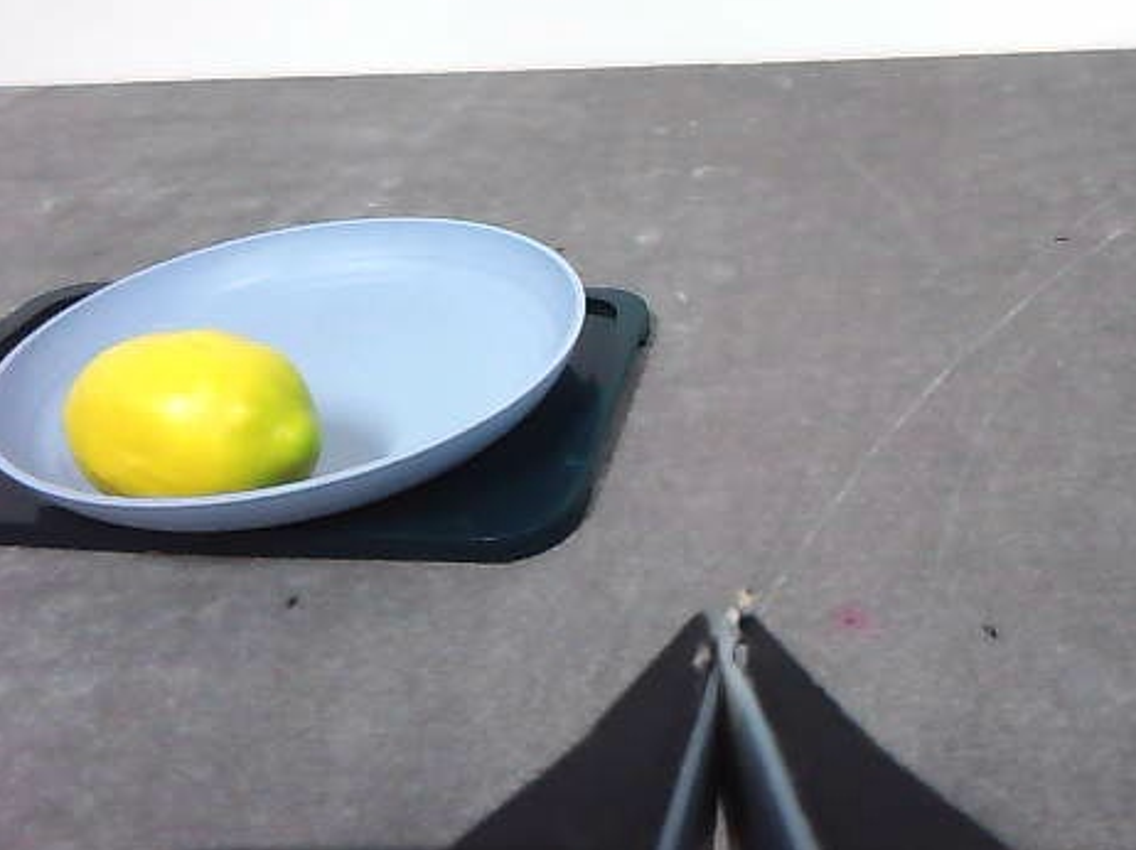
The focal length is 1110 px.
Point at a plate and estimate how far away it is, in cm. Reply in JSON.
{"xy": [426, 332], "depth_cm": 42.6}
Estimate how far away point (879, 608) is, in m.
0.306
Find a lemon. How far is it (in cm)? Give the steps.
Position in the image: (180, 413)
Edge pixels: (62, 412), (315, 412)
Size in the image = 315 - 62 = 253 px
True size ≈ 7.0 cm
Depth = focal length × true size / size in the image = 1110 × 7.0 / 253 = 30.7 cm
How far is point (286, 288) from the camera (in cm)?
45.1
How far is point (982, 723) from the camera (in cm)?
27.1
